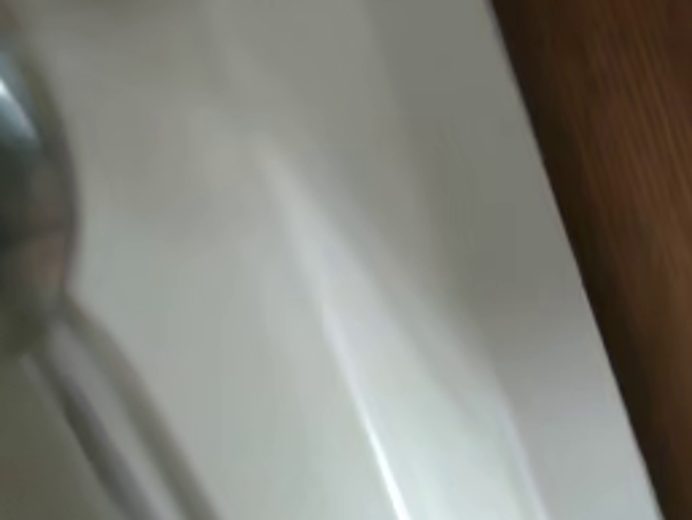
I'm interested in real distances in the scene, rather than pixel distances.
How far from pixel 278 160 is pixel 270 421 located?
0.053 meters

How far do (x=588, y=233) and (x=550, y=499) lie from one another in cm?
7.5

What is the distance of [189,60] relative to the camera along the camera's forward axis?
0.173 m

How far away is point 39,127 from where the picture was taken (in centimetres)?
15.2

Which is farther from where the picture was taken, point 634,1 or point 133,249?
point 634,1

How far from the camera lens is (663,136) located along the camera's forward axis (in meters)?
0.206

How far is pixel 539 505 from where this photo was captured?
14.5 cm

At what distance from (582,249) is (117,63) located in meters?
0.109

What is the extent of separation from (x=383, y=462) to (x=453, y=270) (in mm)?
63

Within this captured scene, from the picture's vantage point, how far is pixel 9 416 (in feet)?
0.524

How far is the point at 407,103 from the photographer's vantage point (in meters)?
0.136

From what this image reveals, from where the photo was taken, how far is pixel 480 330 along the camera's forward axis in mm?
141

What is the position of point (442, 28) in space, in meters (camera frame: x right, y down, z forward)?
(0.015, -0.036, 0.137)

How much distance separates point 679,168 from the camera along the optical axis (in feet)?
0.681

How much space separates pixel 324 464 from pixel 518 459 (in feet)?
0.164

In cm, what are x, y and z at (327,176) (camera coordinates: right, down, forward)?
(-0.4, -1.6, 17.0)

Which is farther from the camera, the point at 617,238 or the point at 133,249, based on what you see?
the point at 617,238

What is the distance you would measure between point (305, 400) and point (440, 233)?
0.058 m

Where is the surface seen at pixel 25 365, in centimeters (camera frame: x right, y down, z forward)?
(-6.0, 2.0, 16.0)

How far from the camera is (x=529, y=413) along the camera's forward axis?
0.143m
